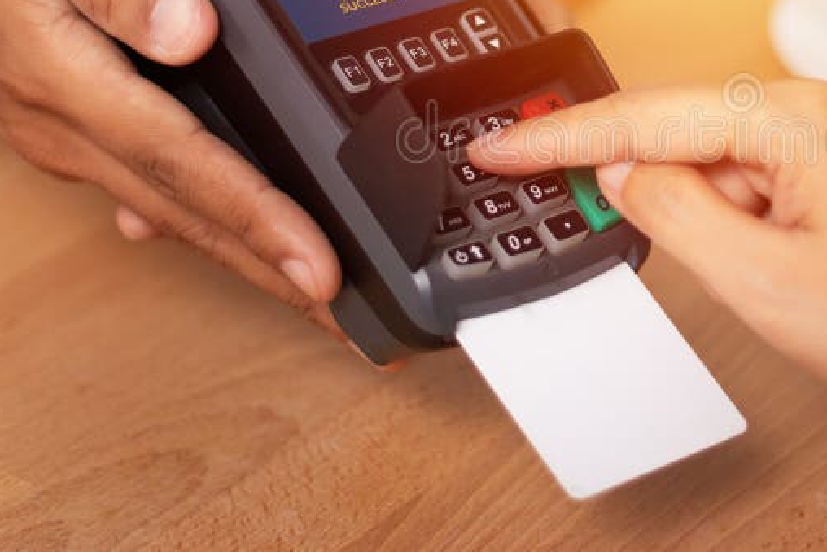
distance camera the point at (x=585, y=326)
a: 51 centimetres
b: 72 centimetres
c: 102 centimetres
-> a: 51 centimetres
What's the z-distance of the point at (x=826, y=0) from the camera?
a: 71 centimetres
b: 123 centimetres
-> a: 71 centimetres
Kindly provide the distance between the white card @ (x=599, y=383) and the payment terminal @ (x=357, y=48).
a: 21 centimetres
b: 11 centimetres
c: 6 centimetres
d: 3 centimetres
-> b: 11 centimetres
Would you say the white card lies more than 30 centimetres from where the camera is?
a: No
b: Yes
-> b: Yes
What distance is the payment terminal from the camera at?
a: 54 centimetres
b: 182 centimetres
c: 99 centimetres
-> a: 54 centimetres
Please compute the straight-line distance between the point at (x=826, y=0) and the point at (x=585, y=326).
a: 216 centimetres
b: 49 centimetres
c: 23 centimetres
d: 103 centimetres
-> c: 23 centimetres
